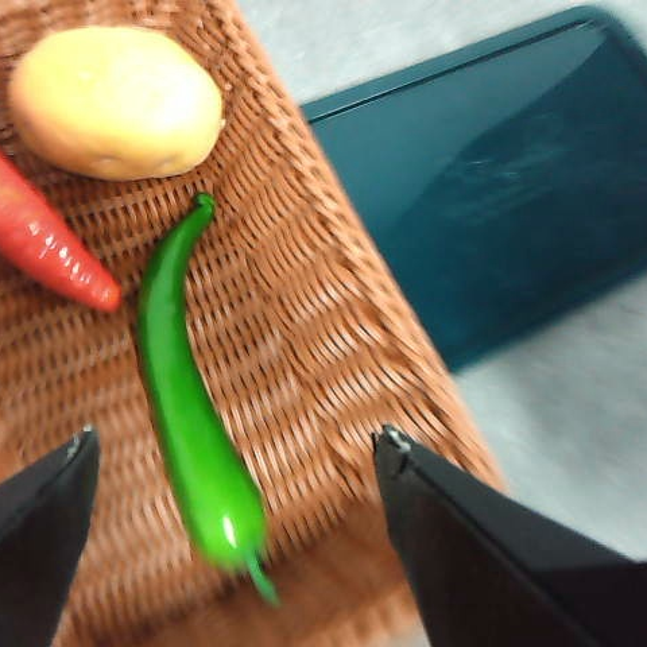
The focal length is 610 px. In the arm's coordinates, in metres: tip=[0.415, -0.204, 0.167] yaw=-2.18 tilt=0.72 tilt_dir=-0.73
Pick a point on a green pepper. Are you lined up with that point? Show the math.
Green pepper: pixel (190, 419)
Where the gripper would land if lowered vertically: (210, 492)
Gap right in the picture ≈ -0.008 m
Gap up in the picture ≈ 0.027 m
Picture right, in the arm's axes = (cos(yaw), sin(yaw)) = (cos(-2.18), sin(-2.18)) = (-0.572, -0.820)
Picture up, in the arm's axes = (-sin(yaw), cos(yaw)) = (0.820, -0.572)
Move = gap right * picture right + gap up * picture up = -0.008 * (-0.572, -0.820) + 0.027 * (0.820, -0.572) = (0.027, -0.009) m
Target = tip + move = (0.415, -0.204) + (0.027, -0.009) = (0.442, -0.213) m
Distance to move = sqrt(0.027^2 + (-0.009)^2) = 0.028 m
Lined up (within 0.02 m)? 0.028 >= 0.02, so no
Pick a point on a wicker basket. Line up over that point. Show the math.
Wicker basket: pixel (337, 310)
Where the gripper would land if lowered vertically: (210, 492)
Gap right in the picture ≈ 0.053 m
Gap up in the picture ≈ 0.075 m
Picture right, in the arm's axes = (cos(yaw), sin(yaw)) = (cos(-2.18), sin(-2.18)) = (-0.572, -0.820)
Picture up, in the arm's axes = (-sin(yaw), cos(yaw)) = (0.820, -0.572)
Move = gap right * picture right + gap up * picture up = 0.053 * (-0.572, -0.820) + 0.075 * (0.820, -0.572) = (0.031, -0.086) m
Target = tip + move = (0.415, -0.204) + (0.031, -0.086) = (0.446, -0.290) m
Distance to move = sqrt(0.031^2 + (-0.086)^2) = 0.091 m
Already lined up (within 0.02 m)? 0.091 >= 0.02, so no
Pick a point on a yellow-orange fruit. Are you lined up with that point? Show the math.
Yellow-orange fruit: pixel (117, 101)
Where the gripper would land if lowered vertically: (210, 492)
Gap right in the picture ≈ -0.041 m
Gap up in the picture ≈ 0.149 m
Picture right, in the arm's axes = (cos(yaw), sin(yaw)) = (cos(-2.18), sin(-2.18)) = (-0.572, -0.820)
Picture up, in the arm's axes = (-sin(yaw), cos(yaw)) = (0.820, -0.572)
Move = gap right * picture right + gap up * picture up = -0.041 * (-0.572, -0.820) + 0.149 * (0.820, -0.572) = (0.146, -0.052) m
Target = tip + move = (0.415, -0.204) + (0.146, -0.052) = (0.561, -0.256) m
Distance to move = sqrt(0.146^2 + (-0.052)^2) = 0.155 m
Lined up (within 0.02 m)? 0.155 >= 0.02, so no
